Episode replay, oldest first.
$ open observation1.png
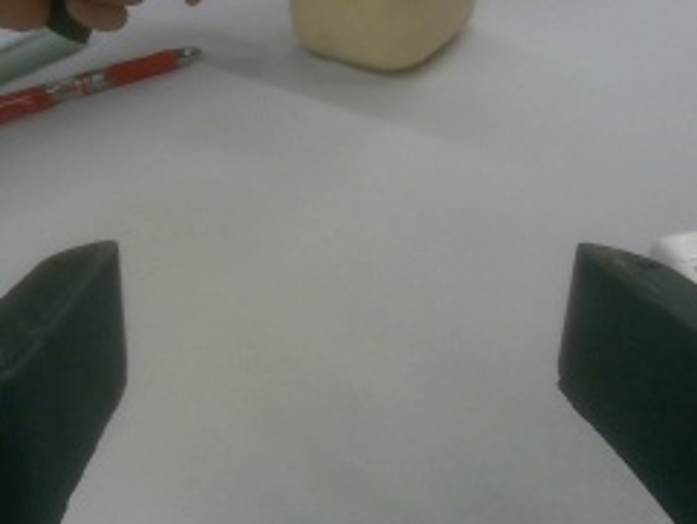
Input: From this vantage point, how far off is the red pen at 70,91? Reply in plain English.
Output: The depth of the red pen at 70,91 is 13.1 in.
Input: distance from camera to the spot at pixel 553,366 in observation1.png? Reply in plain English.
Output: The estimated depth of the spot at pixel 553,366 in observation1.png from the camera is 7.8 in.
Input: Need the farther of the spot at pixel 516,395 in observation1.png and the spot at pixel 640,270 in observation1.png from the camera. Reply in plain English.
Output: From the camera's viewpoint, the farther of the spot at pixel 516,395 in observation1.png and the spot at pixel 640,270 in observation1.png is the spot at pixel 516,395 in observation1.png.
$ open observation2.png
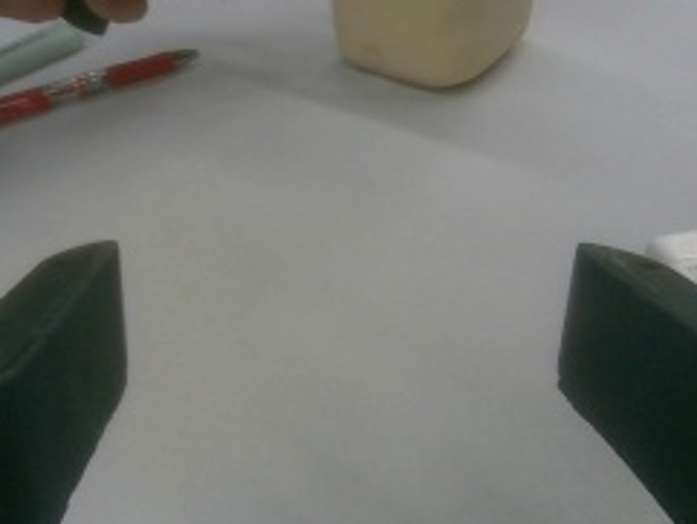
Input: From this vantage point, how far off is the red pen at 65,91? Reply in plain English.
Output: Relative to the camera, the red pen at 65,91 sits at a depth of 13.1 in.
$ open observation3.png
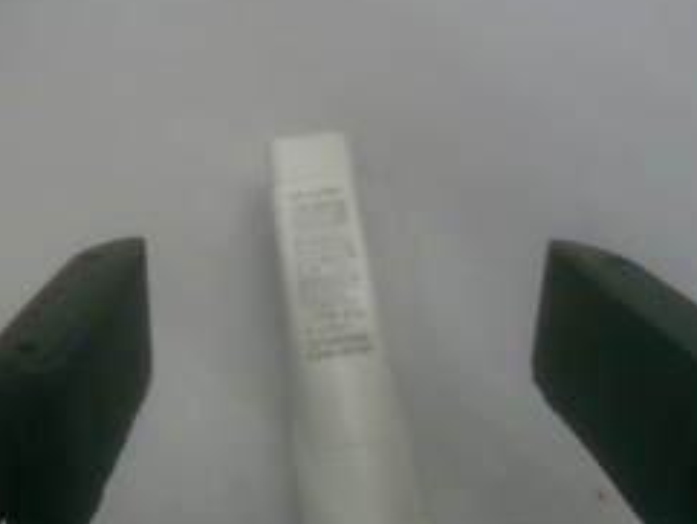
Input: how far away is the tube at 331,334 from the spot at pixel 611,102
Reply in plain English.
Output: The tube at 331,334 lies at a distance from the spot at pixel 611,102 of about 4.3 in.
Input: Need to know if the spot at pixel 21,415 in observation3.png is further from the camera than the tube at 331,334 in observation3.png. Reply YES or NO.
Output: NO.
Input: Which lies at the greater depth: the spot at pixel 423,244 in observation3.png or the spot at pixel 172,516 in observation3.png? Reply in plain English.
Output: Depth comparison of the spot at pixel 423,244 in observation3.png and the spot at pixel 172,516 in observation3.png: the farther is the spot at pixel 423,244 in observation3.png.
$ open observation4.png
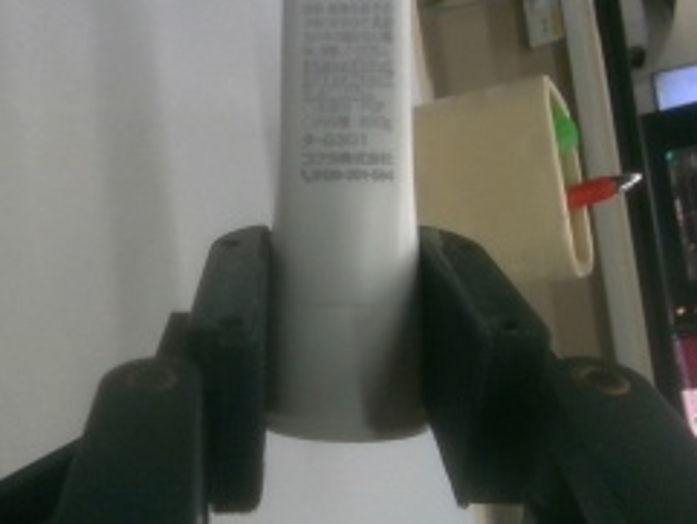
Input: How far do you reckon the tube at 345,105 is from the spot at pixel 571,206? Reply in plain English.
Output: The distance separating the tube at 345,105 and the spot at pixel 571,206 is roughly 10.0 in.
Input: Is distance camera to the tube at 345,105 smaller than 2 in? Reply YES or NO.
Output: NO.
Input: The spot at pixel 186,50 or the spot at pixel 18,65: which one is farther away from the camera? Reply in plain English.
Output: Of the spot at pixel 186,50 and the spot at pixel 18,65, the more distant from the viewpoint is the spot at pixel 186,50.
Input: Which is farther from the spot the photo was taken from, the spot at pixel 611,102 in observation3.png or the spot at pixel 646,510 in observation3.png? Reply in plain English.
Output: Out of the spot at pixel 611,102 in observation3.png and the spot at pixel 646,510 in observation3.png, the one further from the camera is the spot at pixel 611,102 in observation3.png.
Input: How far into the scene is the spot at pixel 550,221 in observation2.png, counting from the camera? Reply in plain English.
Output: Looking through the camera, the spot at pixel 550,221 in observation2.png is about 9.7 in away.
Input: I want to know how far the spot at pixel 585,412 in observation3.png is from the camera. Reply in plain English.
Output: The estimated depth of the spot at pixel 585,412 in observation3.png from the camera is 3.6 in.
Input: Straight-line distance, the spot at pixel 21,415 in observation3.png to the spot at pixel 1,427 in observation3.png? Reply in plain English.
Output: The 3D distance between the spot at pixel 21,415 in observation3.png and the spot at pixel 1,427 in observation3.png comes to 0.1 in.
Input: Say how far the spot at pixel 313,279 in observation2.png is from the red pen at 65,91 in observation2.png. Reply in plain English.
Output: The vector from the spot at pixel 313,279 in observation2.png to the red pen at 65,91 in observation2.png has a length of 8.1 in.
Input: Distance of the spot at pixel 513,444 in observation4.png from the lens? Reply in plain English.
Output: Looking through the camera, the spot at pixel 513,444 in observation4.png is about 2.6 in away.
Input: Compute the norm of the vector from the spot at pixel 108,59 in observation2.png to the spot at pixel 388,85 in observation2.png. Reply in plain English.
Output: The estimated distance from the spot at pixel 388,85 in observation2.png to the spot at pixel 108,59 in observation2.png is 7.0 in.
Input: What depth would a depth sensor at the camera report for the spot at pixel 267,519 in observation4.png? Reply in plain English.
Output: The spot at pixel 267,519 in observation4.png has a depth from the camera of 9.4 in.
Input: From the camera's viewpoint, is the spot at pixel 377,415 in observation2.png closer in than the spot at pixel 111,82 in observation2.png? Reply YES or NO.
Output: YES.
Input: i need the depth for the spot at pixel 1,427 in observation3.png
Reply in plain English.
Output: The spot at pixel 1,427 in observation3.png is at a depth of 2.5 in.
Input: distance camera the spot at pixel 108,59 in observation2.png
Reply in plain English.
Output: Measured from the camera, the spot at pixel 108,59 in observation2.png is 14.6 in away.
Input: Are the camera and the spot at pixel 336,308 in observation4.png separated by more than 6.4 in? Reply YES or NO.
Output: NO.
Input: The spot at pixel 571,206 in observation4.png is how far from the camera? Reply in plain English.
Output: The camera is separated from the spot at pixel 571,206 in observation4.png by 12.2 in.
